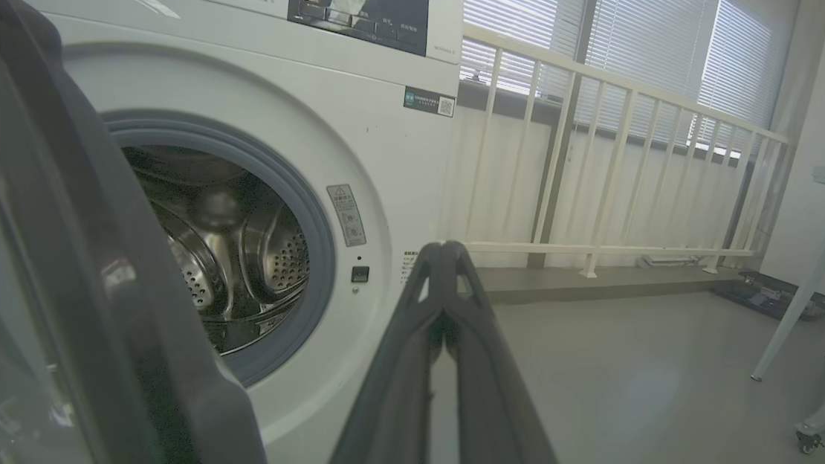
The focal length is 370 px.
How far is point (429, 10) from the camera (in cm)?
41.8
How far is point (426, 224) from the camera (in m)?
0.46
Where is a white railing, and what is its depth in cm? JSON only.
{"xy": [692, 187], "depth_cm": 178.1}
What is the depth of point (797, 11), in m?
2.06
